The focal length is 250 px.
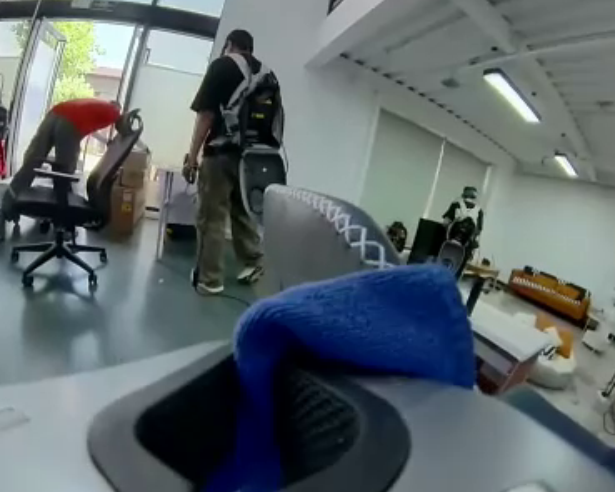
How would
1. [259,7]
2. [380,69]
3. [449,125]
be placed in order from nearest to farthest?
[259,7] → [380,69] → [449,125]

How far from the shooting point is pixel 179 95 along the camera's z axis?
251.3 cm

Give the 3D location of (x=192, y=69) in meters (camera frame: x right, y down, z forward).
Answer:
(-1.369, -2.208, 2.461)

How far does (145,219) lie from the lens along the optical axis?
2.590 m

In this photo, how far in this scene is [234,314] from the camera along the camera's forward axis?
1.435m

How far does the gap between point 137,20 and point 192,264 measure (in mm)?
3120

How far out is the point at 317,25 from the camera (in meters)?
2.560

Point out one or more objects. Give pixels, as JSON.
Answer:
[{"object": "cloth", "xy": [362, 322]}]

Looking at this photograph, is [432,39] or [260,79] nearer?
[260,79]

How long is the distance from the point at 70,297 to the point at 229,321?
901mm

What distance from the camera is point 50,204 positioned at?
0.855 m

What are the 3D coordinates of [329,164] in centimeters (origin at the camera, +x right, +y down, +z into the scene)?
(30.7, -107.7, 326.1)

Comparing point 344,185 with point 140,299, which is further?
point 344,185

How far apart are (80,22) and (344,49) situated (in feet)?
11.353

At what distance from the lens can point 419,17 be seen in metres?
1.708

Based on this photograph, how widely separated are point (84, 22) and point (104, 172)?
300.0 centimetres

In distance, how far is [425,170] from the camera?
410.4cm

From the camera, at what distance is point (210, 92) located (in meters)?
1.138
